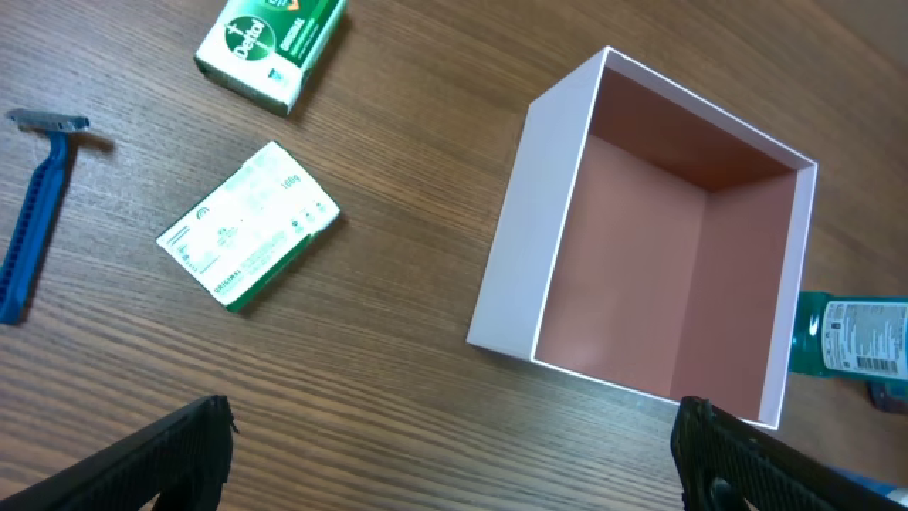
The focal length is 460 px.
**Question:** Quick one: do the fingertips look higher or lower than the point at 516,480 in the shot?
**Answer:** higher

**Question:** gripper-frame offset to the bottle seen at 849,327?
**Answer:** right: 32.5 centimetres; down: 14.5 centimetres; forward: 24.1 centimetres

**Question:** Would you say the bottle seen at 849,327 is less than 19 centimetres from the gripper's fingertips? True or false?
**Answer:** false

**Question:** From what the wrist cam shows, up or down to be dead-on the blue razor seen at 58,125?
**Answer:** up

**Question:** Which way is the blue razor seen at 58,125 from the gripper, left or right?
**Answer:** left

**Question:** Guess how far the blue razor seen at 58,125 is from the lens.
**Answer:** approximately 23.3 centimetres

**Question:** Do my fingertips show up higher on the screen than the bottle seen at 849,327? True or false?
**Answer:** false

